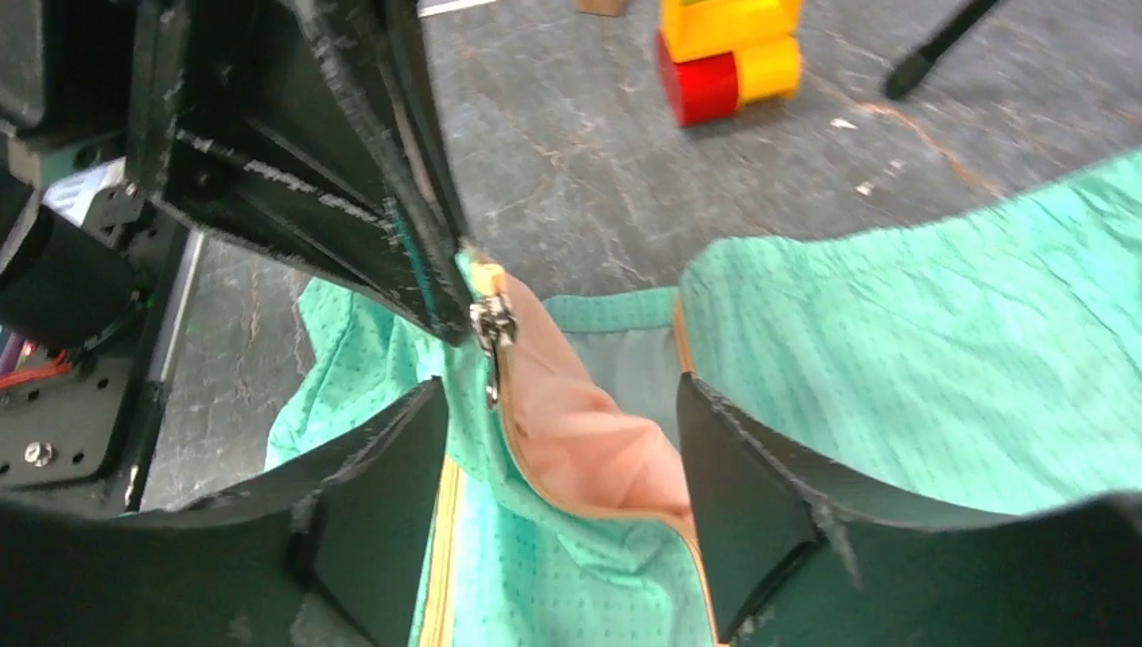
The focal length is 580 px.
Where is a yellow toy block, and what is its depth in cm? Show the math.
Pixel: (711, 27)
Edges: (661, 31), (793, 31)
Apparent span = 793 - 661 = 132 px
Actual span ≈ 6.8 cm
Depth = focal length · actual span / apparent span = 580 · 6.8 / 132 = 29.9 cm
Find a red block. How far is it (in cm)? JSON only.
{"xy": [699, 81], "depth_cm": 30.7}
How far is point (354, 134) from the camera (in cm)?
12.7
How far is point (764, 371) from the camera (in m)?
0.240
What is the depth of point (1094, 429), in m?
0.220
